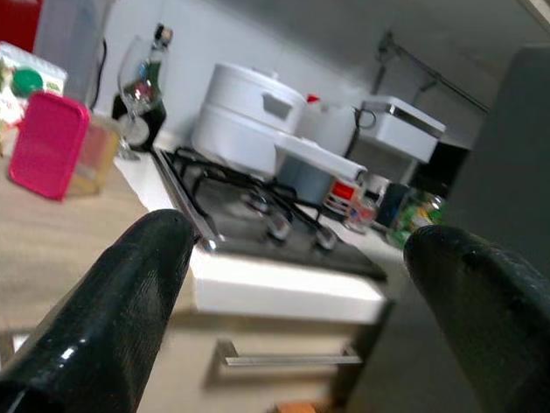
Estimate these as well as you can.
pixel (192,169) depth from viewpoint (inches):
25.0
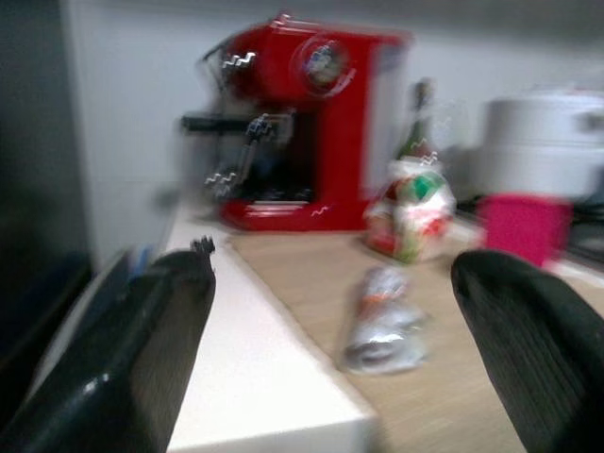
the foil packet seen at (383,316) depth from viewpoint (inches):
9.3
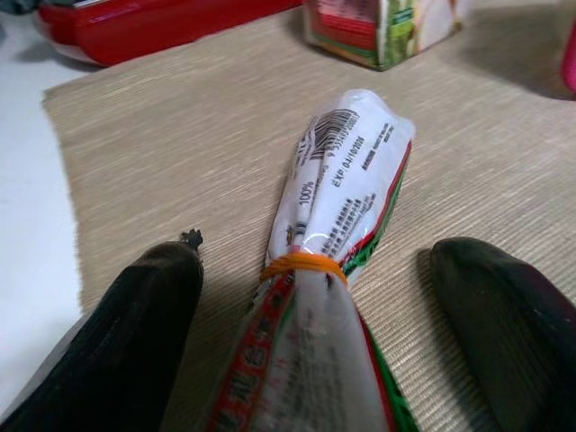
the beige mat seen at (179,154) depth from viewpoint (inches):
6.4
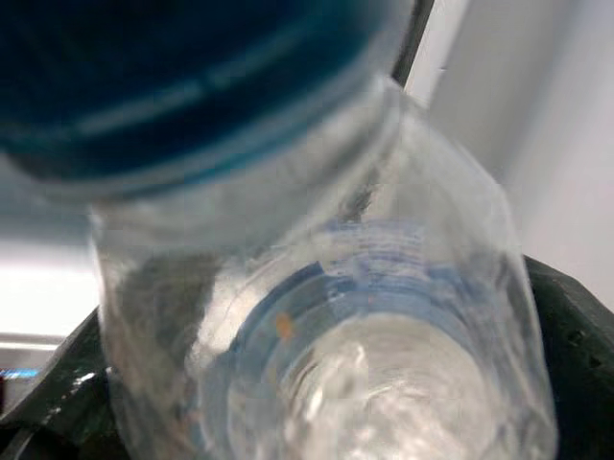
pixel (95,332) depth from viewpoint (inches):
2.7
